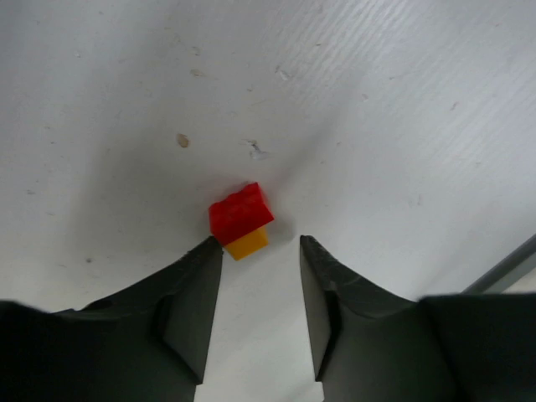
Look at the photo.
Looking at the image, how far left or right of the fingertips is the orange-yellow brick? Answer in a sentence.
The side offset from the fingertips to the orange-yellow brick works out to 0.003 meters to the left.
Tell me the distance from the viewpoint to the orange-yellow brick. Answer in a sentence.
The z-distance from the camera to the orange-yellow brick is 0.134 meters.
